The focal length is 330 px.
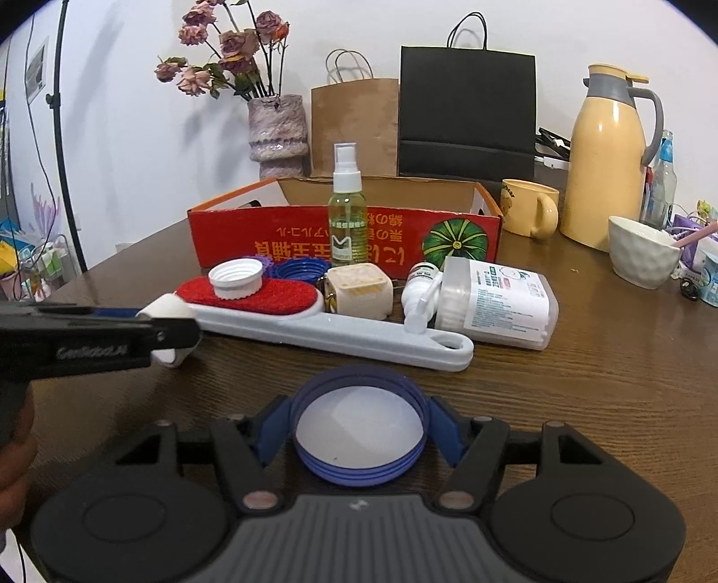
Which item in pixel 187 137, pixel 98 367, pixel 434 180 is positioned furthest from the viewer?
pixel 187 137

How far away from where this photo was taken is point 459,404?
182 mm

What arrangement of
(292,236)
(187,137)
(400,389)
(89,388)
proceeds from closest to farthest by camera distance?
(400,389) → (89,388) → (292,236) → (187,137)

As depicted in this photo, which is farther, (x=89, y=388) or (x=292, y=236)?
(x=292, y=236)

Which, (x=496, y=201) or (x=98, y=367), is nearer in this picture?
(x=98, y=367)

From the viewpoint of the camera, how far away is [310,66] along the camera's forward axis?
1.969 ft

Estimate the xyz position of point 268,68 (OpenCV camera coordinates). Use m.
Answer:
(-0.185, -0.514, 0.508)

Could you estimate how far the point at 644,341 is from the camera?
222 mm

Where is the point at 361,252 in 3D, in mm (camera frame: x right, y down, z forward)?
(1, -59, 275)

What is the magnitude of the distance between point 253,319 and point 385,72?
25.87 inches

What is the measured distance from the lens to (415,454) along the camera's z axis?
0.425ft

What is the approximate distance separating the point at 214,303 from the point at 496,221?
0.790 ft

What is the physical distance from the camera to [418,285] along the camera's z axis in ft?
0.77

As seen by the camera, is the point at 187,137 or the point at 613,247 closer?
the point at 613,247

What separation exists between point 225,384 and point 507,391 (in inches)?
6.96

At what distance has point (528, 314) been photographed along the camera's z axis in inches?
7.92

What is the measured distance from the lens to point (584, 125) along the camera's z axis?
0.36 m

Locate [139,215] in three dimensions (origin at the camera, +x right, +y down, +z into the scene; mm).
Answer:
(-818, -398, 992)

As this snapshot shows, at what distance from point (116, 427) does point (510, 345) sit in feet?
0.89

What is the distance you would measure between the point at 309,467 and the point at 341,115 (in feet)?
2.26

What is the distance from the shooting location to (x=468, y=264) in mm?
240

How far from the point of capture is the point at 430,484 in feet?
0.42

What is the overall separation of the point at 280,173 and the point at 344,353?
1.933 feet
